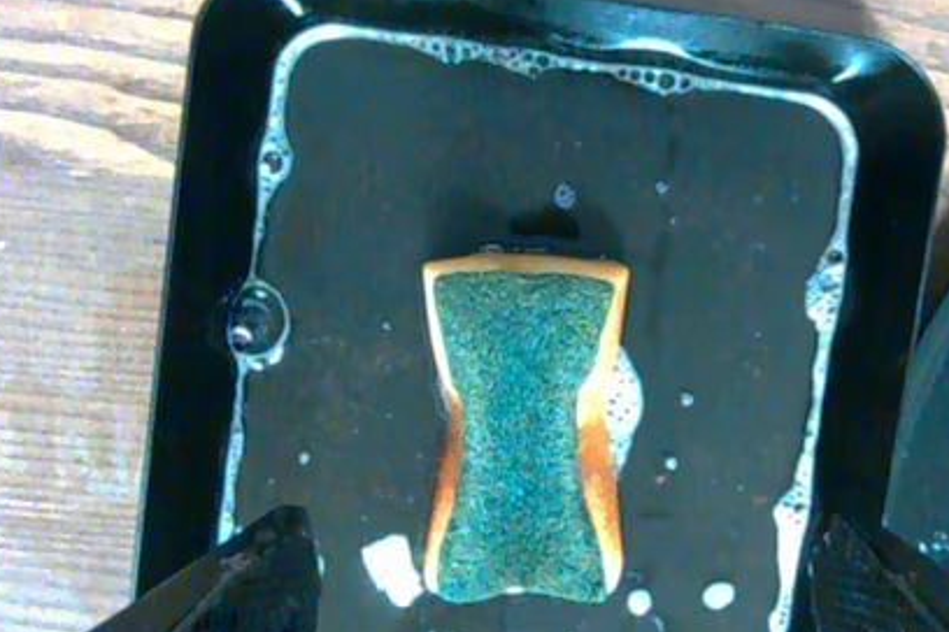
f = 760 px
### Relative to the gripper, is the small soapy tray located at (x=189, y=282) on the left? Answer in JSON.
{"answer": true}

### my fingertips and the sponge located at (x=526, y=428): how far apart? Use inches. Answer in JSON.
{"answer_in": 3.9}

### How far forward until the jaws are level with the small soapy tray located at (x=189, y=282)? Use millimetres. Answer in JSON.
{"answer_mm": 97}

